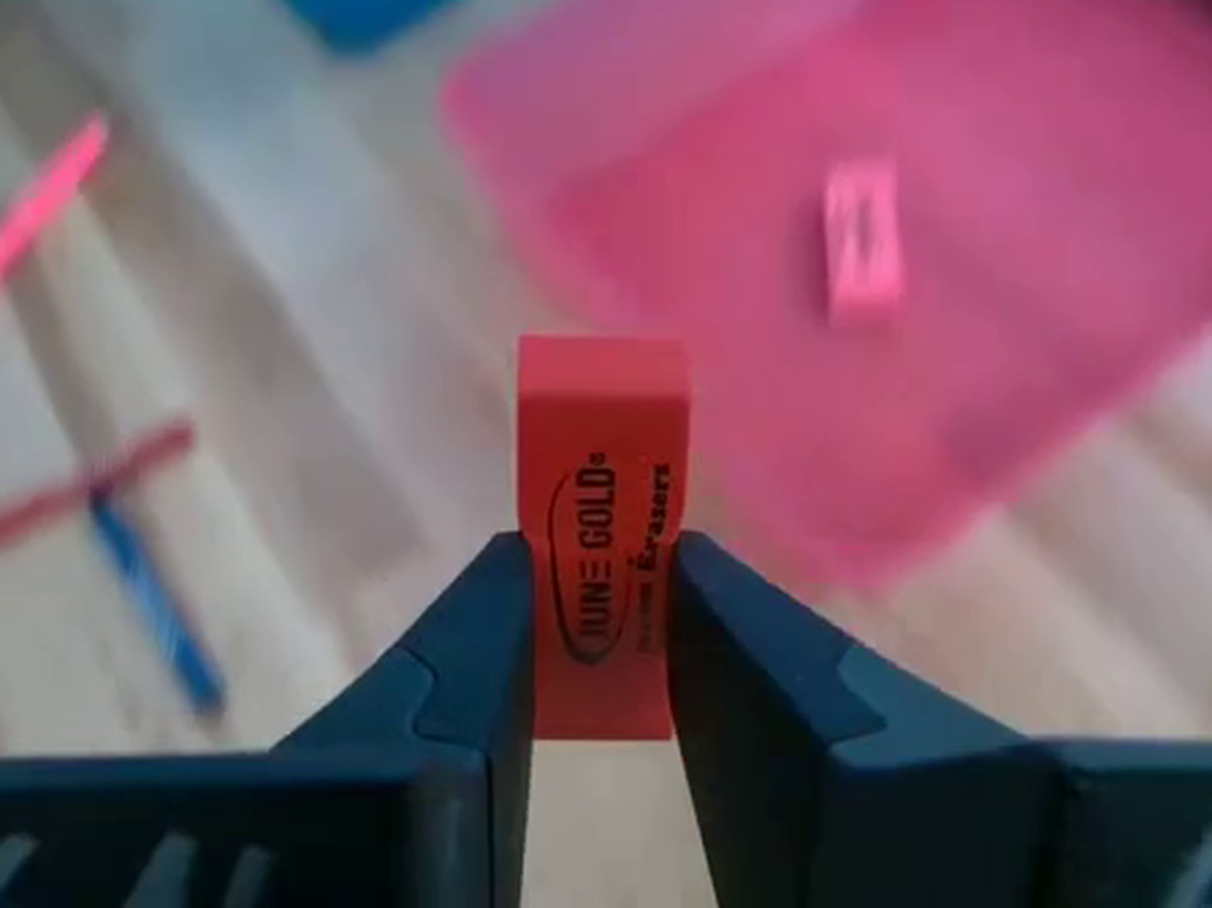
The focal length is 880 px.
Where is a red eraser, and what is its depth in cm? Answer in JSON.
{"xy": [606, 397], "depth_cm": 9.3}
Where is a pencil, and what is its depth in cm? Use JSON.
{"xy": [155, 600], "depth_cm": 27.4}
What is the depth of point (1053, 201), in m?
0.282
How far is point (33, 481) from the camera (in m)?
0.299
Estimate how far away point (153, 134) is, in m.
0.357
